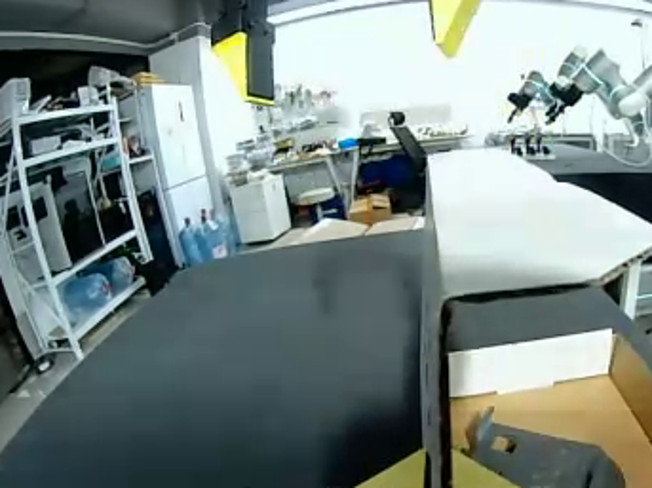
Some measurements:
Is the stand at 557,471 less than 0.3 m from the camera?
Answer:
yes
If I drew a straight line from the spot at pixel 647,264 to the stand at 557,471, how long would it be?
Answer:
1.66 m
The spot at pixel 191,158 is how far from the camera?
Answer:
4.32 m
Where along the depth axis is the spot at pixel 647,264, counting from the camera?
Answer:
1.28 m
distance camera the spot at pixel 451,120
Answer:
4.52 m
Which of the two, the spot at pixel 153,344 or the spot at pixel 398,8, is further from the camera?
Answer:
the spot at pixel 398,8
